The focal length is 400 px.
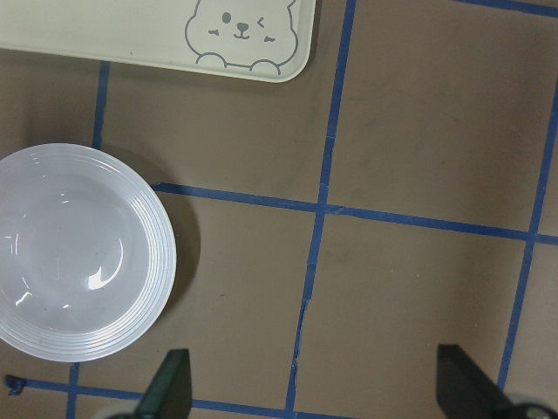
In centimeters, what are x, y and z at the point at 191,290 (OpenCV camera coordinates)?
(-10.3, 9.2, 44.5)

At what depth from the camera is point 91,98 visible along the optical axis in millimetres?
421

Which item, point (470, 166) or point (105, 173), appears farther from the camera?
point (470, 166)

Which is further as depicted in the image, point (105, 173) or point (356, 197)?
point (356, 197)

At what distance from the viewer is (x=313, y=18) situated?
0.415m

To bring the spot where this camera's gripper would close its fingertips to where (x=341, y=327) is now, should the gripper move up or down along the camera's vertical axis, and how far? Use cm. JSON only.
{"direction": "down", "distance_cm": 7.6}

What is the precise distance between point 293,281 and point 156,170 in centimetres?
19.1

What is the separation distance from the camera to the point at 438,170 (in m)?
0.439

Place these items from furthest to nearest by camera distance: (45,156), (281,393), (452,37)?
1. (281,393)
2. (452,37)
3. (45,156)

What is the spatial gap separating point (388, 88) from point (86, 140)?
0.324 metres

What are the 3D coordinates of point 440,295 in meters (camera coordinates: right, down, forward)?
(0.176, 0.100, 0.453)

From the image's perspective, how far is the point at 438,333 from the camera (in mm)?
458

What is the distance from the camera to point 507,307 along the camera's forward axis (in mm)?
457

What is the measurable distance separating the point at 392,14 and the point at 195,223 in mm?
303

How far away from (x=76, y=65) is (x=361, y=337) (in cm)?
42.4

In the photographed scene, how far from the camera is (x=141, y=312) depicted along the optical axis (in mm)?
417

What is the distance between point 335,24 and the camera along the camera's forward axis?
0.420 metres

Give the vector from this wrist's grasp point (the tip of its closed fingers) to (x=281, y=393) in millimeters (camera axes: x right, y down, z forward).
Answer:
(-14, 153, 300)

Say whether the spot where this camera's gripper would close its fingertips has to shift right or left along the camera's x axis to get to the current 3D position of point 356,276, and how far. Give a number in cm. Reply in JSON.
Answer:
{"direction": "right", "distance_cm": 6.9}

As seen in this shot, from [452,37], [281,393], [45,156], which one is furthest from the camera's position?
[281,393]

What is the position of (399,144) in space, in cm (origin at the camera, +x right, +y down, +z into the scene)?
(12.4, -6.7, 43.5)

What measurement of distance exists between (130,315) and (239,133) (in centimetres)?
22.2

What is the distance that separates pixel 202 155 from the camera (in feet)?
1.411

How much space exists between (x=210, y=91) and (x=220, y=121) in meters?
0.033

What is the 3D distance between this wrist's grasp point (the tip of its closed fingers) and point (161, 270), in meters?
0.287

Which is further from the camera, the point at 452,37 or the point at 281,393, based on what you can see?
the point at 281,393

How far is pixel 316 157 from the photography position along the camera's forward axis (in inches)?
17.08
